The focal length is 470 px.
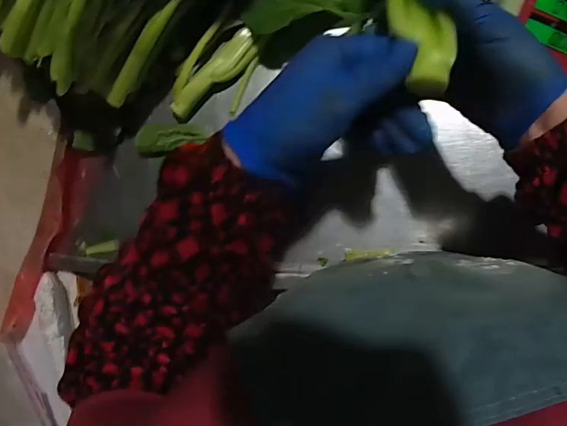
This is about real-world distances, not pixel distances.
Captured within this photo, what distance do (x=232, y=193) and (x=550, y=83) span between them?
19.8cm

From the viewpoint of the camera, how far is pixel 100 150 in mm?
518

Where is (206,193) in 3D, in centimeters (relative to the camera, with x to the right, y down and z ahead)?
(-4.6, -1.1, 27.5)

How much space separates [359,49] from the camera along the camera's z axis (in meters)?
0.26

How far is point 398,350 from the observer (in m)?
0.23

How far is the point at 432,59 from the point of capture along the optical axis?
0.780 feet

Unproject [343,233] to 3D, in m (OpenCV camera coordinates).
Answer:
(0.063, 0.021, 0.482)

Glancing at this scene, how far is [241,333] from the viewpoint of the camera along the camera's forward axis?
266 millimetres

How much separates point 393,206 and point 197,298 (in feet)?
0.82

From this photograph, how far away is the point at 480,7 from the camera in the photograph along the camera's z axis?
226 millimetres

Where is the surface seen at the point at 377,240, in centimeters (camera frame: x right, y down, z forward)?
(9.7, 2.9, 47.7)

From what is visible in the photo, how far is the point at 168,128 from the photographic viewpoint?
47.8 centimetres

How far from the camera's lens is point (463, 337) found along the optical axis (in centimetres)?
22.2

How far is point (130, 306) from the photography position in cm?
30.4

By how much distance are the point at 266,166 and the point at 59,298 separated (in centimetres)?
42.1
